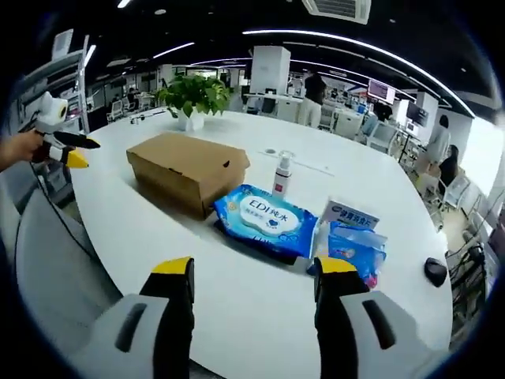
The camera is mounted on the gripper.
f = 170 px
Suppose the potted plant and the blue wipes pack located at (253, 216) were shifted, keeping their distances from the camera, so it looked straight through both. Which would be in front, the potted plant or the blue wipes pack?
The blue wipes pack.
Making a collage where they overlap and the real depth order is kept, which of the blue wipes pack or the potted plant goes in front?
The blue wipes pack.
